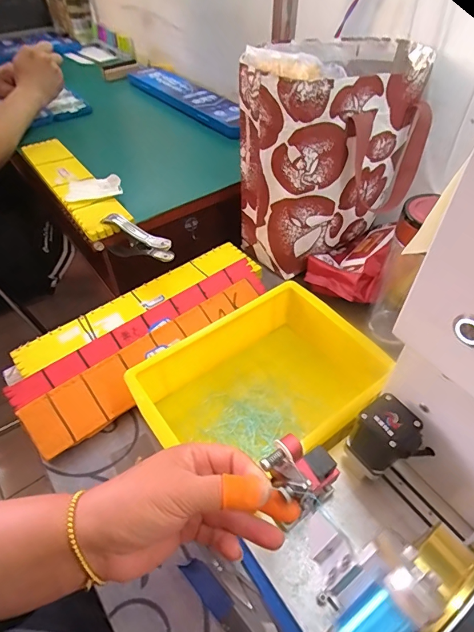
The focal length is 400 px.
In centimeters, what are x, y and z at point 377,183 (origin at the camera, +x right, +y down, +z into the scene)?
(19.6, -18.5, 55.4)

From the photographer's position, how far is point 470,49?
47.4 centimetres

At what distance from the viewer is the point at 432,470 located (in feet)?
1.213

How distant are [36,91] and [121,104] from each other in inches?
10.06

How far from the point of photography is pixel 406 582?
0.168 metres

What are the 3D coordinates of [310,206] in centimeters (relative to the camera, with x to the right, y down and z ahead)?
(10.1, -14.9, 54.1)

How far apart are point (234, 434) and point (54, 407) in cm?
20.7

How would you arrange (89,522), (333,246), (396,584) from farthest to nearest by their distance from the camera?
(333,246)
(89,522)
(396,584)

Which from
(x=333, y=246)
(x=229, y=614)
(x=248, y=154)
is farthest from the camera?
(x=333, y=246)

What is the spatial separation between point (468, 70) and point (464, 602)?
0.559m

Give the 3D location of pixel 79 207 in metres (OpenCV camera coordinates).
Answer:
(-0.252, -0.173, 0.634)

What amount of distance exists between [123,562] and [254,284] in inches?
15.82

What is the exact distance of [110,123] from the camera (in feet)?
3.626

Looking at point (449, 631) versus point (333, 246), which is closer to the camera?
point (449, 631)

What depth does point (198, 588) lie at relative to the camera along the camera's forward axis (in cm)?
35.5

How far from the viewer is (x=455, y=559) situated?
208 millimetres

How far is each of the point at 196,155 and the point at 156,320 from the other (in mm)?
873

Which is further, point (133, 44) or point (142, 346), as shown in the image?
point (133, 44)

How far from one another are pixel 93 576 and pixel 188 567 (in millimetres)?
129

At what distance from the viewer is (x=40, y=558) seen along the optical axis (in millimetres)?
261

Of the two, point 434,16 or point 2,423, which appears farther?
point 2,423

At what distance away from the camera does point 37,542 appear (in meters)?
0.266

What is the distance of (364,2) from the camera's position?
55.1 centimetres
